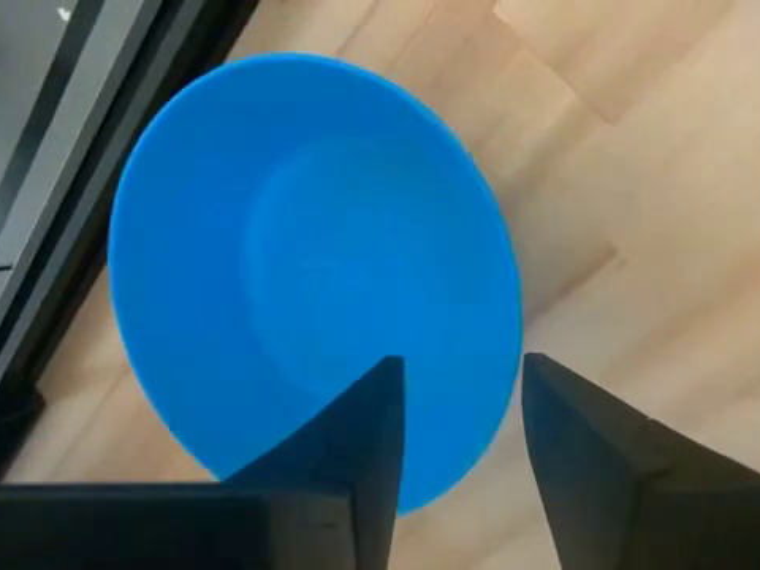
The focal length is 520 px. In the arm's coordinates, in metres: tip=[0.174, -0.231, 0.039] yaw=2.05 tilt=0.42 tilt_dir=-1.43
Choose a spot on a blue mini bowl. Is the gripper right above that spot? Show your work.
Blue mini bowl: at (312, 271)
Spot straight below the gripper: (500, 337)
Error right in the image ≈ -0.063 m
Error up in the image ≈ 0.011 m
Image right, in the arm's axes = (cos(yaw), sin(yaw)) = (cos(2.05), sin(2.05)) = (-0.461, 0.887)
Image up, in the arm's axes = (-sin(yaw), cos(yaw)) = (-0.887, -0.461)
Move = error right × image right + error up × image up = -0.063 × (-0.461, 0.887) + 0.011 × (-0.887, -0.461) = (0.019, -0.061) m
New position = tip + move = (0.174, -0.231) + (0.019, -0.061) = (0.193, -0.292) m
Length of the move = √(0.019² + (-0.061)²) = 0.064 m
Lined up (within 0.02 m)? 0.064 ≥ 0.02, so no
